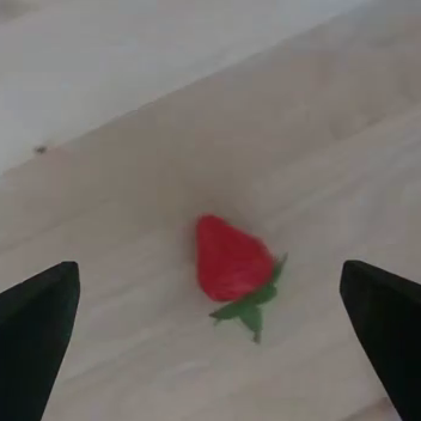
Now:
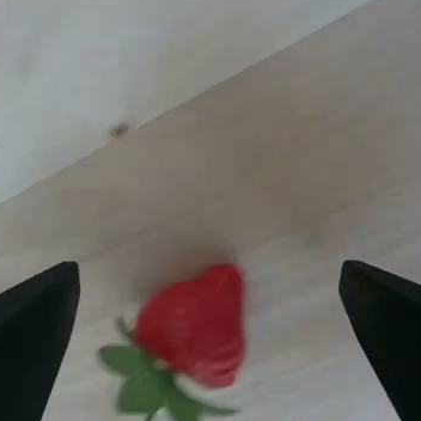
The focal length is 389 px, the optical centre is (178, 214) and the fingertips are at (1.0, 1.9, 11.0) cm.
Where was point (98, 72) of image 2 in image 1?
[28, 108]
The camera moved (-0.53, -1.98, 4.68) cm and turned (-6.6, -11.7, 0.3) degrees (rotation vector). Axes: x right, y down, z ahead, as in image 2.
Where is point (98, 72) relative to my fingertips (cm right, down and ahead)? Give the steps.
Match in image 1: (28, 108)
Lens distortion: small, but the parallax is too slight for a reliable depth
Estimated depth ≈ 10.3 cm
Right of the camera = (x - centre x) · depth / focal length = (98 - 178) · 10.3 / 389 = -2.1 cm
Down from the camera = (y - centre y) · depth / focal length = (72 - 214) · 10.3 / 389 = -3.8 cm
From the fingertips = (right, down, depth) - fingertips = (-2.1, -3.8, 10.3) - (1.0, 1.9, 11.0) = (-3.1, -5.7, -0.7) cm
Is that point where the fingertips would close? no
